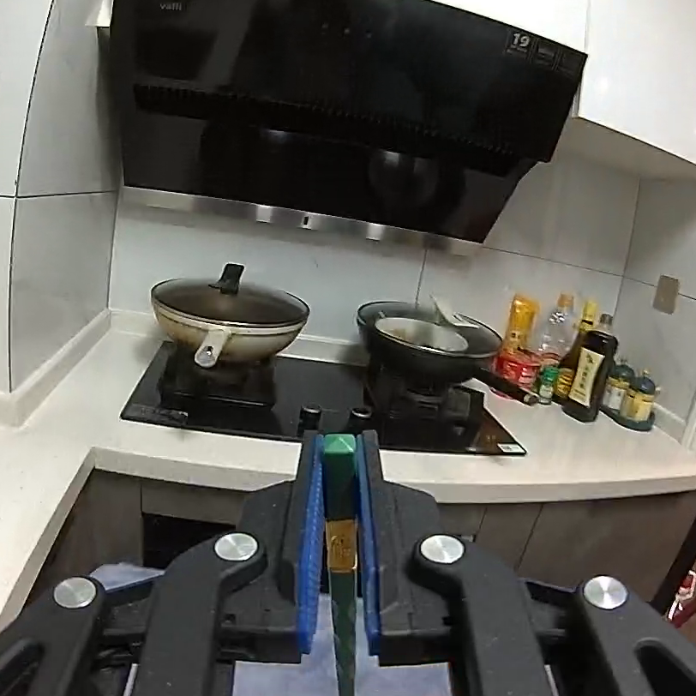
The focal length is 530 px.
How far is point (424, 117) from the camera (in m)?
0.95
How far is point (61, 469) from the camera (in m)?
0.64
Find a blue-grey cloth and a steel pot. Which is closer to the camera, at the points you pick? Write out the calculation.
Blue-grey cloth: pixel (269, 692), depth ≈ 42.0 cm
Steel pot: pixel (226, 320), depth ≈ 95.0 cm
Compare the depths: 42.0 < 95.0
Closer: blue-grey cloth
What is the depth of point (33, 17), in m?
0.59
